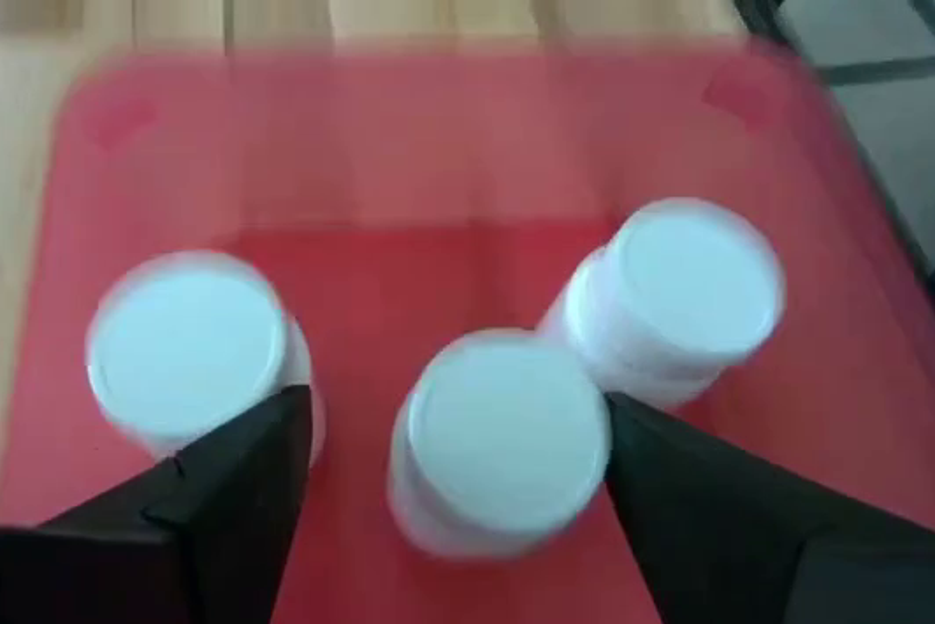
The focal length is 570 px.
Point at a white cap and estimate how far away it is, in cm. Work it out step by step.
Location: (187, 334)
Edges: (95, 394), (274, 291)
Apparent span = √((274 − 95)² + (394 − 291)²) = 207 px
Real span ≈ 3.6 cm
Depth = focal length × real span ÷ apparent span = 570 × 3.6 ÷ 207 = 9.9 cm
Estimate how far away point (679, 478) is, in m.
0.078
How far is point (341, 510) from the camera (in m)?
0.161
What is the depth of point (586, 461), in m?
0.097
